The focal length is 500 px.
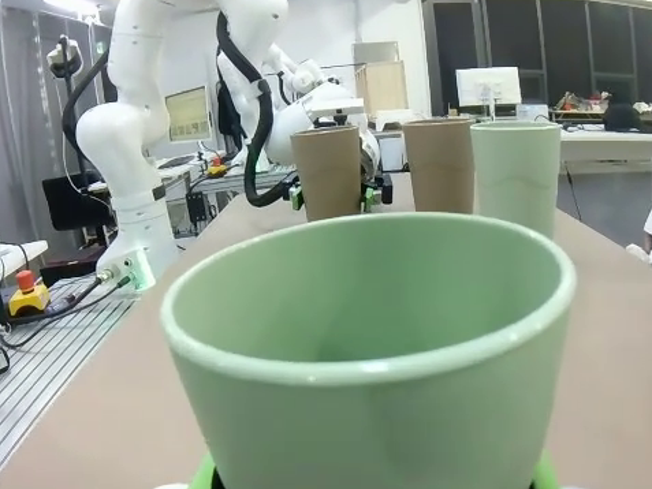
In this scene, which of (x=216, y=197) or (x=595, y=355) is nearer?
(x=595, y=355)

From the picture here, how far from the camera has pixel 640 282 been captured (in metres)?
0.439

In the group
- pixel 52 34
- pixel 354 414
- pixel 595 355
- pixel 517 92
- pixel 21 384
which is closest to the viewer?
pixel 354 414

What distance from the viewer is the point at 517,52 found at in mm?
5367

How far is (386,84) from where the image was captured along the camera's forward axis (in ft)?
8.247

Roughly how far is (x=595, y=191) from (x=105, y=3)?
5.002 meters

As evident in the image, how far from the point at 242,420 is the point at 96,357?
433mm

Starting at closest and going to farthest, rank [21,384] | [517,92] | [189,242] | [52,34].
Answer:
1. [21,384]
2. [189,242]
3. [52,34]
4. [517,92]

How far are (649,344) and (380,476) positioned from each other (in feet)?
1.201

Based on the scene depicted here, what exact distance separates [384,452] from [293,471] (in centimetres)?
1.5

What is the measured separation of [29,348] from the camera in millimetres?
790

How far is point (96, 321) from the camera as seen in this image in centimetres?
87.8

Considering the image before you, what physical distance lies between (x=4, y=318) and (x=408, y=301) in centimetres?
74.2

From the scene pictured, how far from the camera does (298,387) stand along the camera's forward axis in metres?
0.060

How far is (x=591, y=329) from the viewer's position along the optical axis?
36.7 centimetres

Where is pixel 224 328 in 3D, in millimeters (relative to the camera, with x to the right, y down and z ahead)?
(-22, 18, 106)

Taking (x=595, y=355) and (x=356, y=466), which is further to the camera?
(x=595, y=355)

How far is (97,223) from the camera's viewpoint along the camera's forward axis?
2815mm

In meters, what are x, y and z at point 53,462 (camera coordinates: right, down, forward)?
(-0.192, 0.148, 0.283)

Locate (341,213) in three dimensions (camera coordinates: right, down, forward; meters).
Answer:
(0.019, -0.039, 0.617)

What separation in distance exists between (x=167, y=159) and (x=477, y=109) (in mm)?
3482

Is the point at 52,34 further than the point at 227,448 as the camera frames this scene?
Yes

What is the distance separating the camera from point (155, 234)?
0.982 metres
